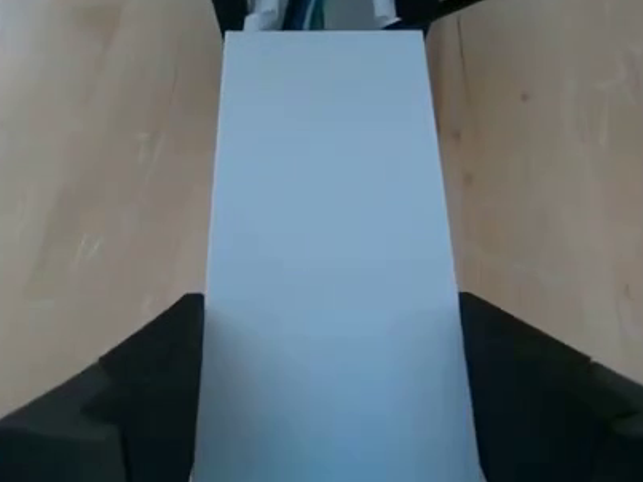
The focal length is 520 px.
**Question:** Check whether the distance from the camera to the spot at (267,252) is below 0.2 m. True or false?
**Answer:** True.

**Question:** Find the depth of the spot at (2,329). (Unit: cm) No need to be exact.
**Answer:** 14 cm.

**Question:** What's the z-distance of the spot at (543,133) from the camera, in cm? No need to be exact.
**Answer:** 18 cm.

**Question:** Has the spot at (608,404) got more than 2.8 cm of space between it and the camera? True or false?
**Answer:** True.

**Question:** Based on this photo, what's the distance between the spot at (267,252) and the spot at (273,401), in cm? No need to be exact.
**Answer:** 3 cm.

